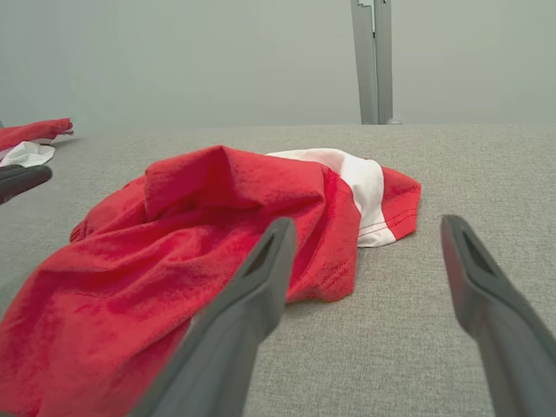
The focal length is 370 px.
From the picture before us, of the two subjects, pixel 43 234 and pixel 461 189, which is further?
pixel 43 234

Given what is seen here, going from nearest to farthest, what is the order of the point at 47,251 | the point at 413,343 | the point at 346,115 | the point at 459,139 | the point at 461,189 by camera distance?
the point at 413,343 → the point at 461,189 → the point at 47,251 → the point at 459,139 → the point at 346,115

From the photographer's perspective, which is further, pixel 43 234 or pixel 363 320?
pixel 43 234

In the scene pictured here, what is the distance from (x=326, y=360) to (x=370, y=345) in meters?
0.025

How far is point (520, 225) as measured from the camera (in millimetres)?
239

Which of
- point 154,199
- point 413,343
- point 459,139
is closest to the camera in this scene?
point 413,343

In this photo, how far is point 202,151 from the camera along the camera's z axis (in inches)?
8.63

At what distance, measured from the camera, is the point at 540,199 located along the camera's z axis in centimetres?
25.8

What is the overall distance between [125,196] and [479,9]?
0.654 meters

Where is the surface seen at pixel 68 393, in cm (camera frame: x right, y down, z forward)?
(-9.8, 8.8, 19.6)

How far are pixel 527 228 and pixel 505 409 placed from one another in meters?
0.225

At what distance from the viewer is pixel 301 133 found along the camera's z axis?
456mm

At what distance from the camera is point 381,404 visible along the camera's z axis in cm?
17.5

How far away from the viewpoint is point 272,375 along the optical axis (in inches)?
7.94

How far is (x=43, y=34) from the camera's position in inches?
35.59

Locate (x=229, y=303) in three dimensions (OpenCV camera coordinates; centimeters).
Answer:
(-1.0, 2.0, 8.2)

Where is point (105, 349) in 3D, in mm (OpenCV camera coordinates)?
(-82, 69, 199)

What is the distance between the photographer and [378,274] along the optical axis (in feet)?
0.768

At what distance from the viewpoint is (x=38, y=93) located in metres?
1.008

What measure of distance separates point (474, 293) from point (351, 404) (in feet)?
0.425

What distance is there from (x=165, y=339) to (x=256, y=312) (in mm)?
140

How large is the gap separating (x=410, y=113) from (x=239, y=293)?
29.38 inches

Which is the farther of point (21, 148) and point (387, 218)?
point (21, 148)
